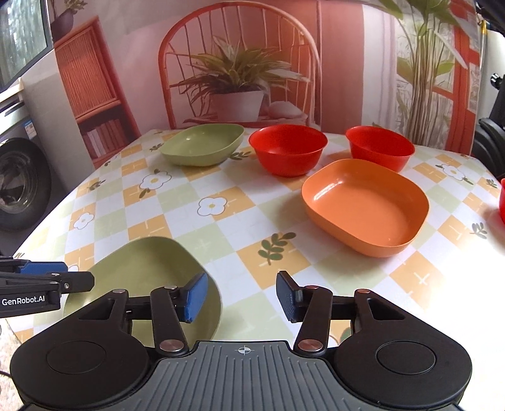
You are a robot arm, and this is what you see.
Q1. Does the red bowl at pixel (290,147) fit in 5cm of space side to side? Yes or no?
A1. no

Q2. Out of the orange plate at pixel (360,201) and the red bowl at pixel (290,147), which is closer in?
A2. orange plate

